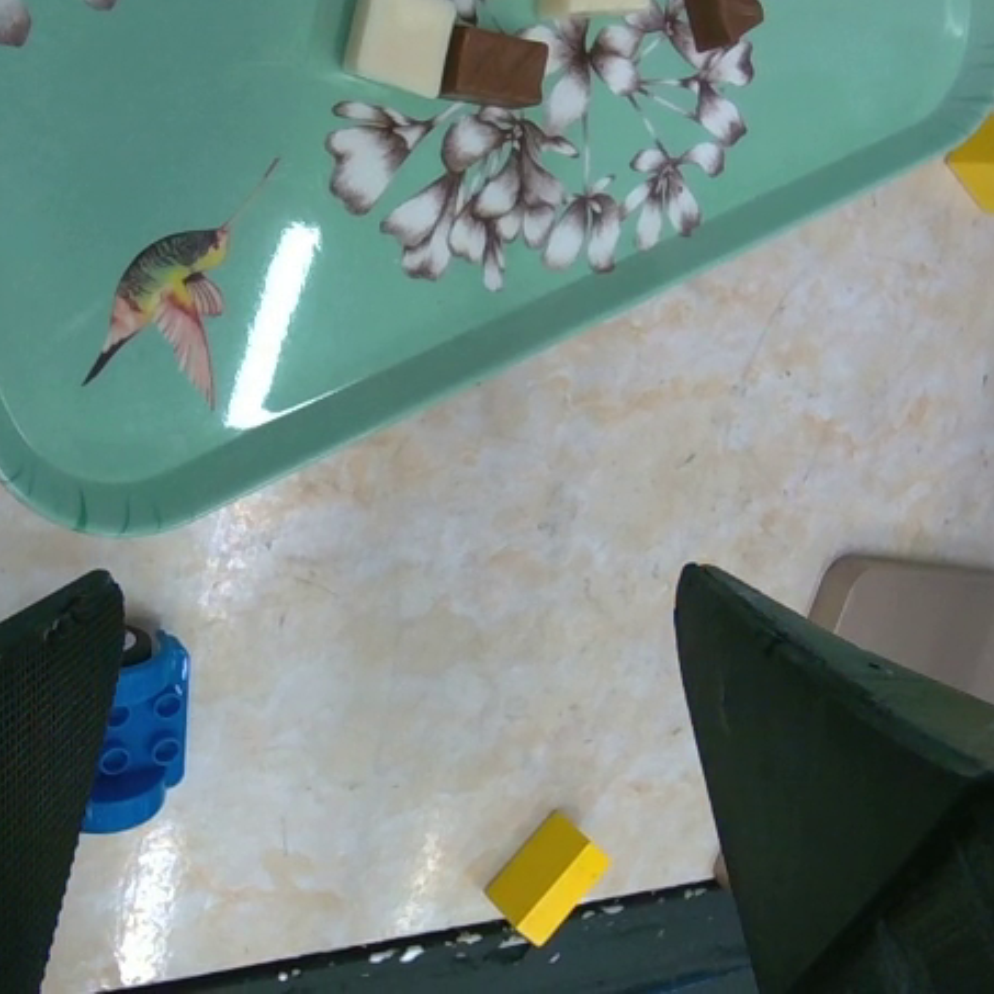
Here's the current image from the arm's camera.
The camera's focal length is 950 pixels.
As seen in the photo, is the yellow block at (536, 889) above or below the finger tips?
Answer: below
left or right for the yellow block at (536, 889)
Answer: right
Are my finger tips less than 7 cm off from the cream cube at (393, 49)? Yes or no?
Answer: no
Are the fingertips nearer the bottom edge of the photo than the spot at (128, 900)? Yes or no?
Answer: no
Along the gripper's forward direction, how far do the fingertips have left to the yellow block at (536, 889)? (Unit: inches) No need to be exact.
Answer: 2 in
